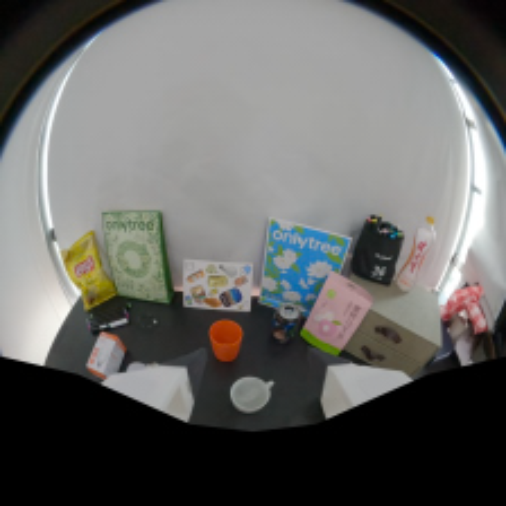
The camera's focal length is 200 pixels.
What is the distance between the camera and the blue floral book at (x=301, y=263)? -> The blue floral book at (x=301, y=263) sits about 50.2 centimeters away.
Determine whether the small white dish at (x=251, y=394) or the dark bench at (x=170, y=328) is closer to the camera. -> The nearer one is the small white dish.
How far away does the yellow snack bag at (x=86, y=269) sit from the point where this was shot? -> Roughly 45.4 centimeters from the viewpoint.
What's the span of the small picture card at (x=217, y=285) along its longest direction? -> Maybe 20.6 centimeters.
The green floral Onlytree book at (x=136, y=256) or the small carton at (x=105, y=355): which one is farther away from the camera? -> The farther one is the green floral Onlytree book.
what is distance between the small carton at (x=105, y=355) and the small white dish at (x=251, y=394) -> That's roughly 34.6 centimeters.
